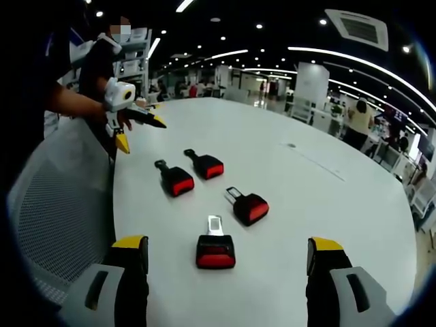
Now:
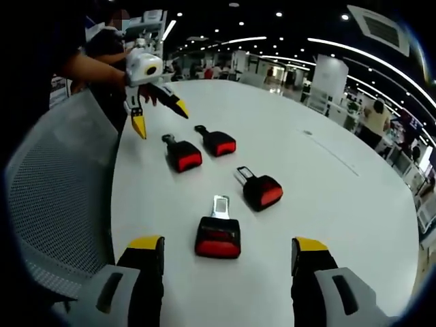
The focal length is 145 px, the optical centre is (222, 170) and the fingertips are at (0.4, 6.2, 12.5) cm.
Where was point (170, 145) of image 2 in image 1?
[164, 171]
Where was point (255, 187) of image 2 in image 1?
[244, 205]
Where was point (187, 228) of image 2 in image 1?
[186, 246]
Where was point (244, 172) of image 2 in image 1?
[232, 192]
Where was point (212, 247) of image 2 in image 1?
[211, 260]
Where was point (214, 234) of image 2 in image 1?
[211, 249]
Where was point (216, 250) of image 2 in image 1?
[214, 262]
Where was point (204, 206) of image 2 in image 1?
[200, 226]
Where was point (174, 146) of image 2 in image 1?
[167, 172]
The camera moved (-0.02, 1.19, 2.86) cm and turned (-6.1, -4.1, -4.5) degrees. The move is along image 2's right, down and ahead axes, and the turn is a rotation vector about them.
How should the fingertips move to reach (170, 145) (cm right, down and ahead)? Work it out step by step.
Match in image 1: (164, 171)
Lens distortion: small
With the camera's turn undone = (164, 171) rotated by (6.1, 4.1, 4.5) degrees = (176, 152)
Shift in y = 152 − 145 = 7 px, too small to triangulate
Depth by eye ≈ 27.3 cm
Right of the camera ≈ -10.4 cm
Down from the camera ≈ -4.9 cm
Offset = (right, down, depth) − fingertips = (-10.4, -4.9, 27.3) − (0.4, 6.2, 12.5) = (-10.8, -11.1, 14.8) cm
Would closing now pinch that exact spot? no
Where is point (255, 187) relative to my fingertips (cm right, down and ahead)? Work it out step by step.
Match in image 1: (244, 205)
Lens distortion: small
With the camera's turn undone = (244, 205) rotated by (6.1, 4.1, 4.5) degrees = (252, 191)
Shift in y = 191 − 187 = 4 px, too small to triangulate
Depth by eye ≈ 20.8 cm
Right of the camera ≈ 4.8 cm
Down from the camera ≈ 2.6 cm
Offset = (right, down, depth) − fingertips = (4.8, 2.6, 20.8) − (0.4, 6.2, 12.5) = (4.4, -3.6, 8.3) cm
Would closing now pinch that exact spot? no
